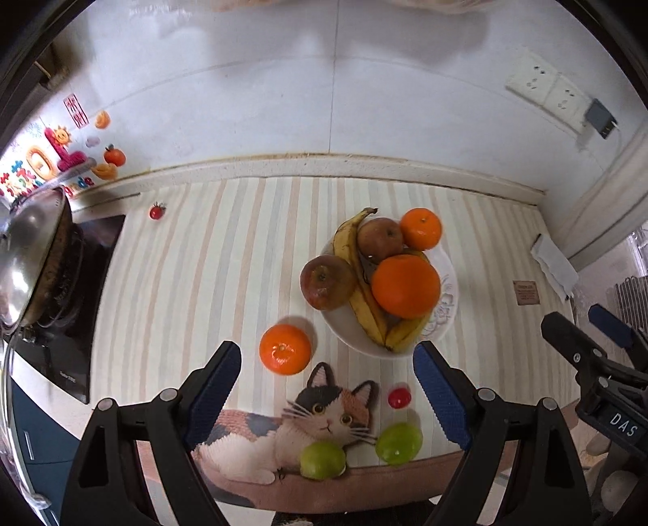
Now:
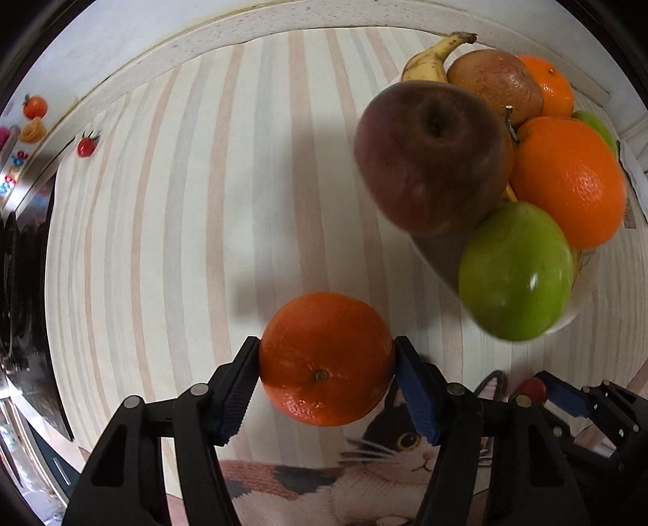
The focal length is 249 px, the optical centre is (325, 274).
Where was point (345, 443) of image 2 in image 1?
[286, 402]
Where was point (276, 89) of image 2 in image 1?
[280, 224]
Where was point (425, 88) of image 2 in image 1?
[322, 262]
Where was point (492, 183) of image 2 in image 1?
[336, 294]
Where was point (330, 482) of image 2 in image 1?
[275, 428]
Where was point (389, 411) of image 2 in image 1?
[309, 388]
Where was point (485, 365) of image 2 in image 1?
[362, 376]
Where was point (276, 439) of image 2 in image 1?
[253, 396]
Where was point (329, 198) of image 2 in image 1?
[295, 290]
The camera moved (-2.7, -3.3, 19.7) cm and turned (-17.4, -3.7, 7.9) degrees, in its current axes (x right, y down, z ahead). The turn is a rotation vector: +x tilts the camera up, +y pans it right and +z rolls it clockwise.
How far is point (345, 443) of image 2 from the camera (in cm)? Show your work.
In image 1: (286, 402)
Lens distortion: too large to triangulate
Depth by eye ≈ 13.5 cm
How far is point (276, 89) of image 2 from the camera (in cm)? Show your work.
In image 1: (280, 224)
Lens distortion: too large to triangulate
Depth by eye ≈ 16.2 cm
